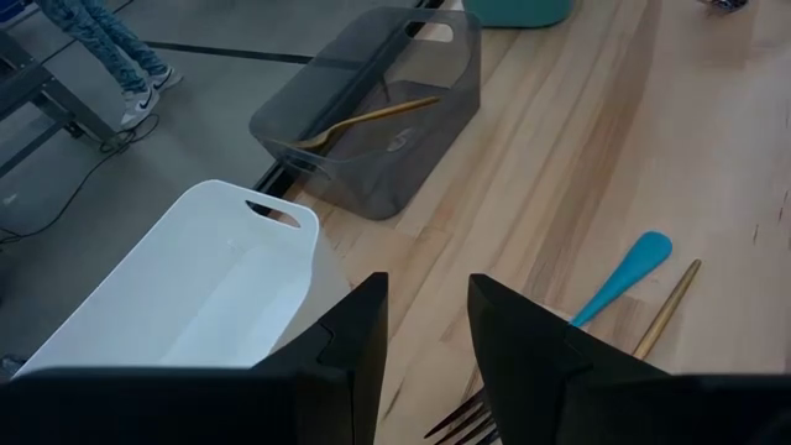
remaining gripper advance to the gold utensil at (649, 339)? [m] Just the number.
0.102
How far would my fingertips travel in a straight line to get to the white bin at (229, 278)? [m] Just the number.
0.286
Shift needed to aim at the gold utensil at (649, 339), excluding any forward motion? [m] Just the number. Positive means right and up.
[+0.138, -0.088]
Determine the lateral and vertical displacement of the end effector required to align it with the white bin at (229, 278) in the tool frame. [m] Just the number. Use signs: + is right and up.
[-0.158, -0.106]
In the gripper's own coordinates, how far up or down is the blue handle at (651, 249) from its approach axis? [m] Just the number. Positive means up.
-0.049
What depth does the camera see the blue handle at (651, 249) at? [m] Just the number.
0.264
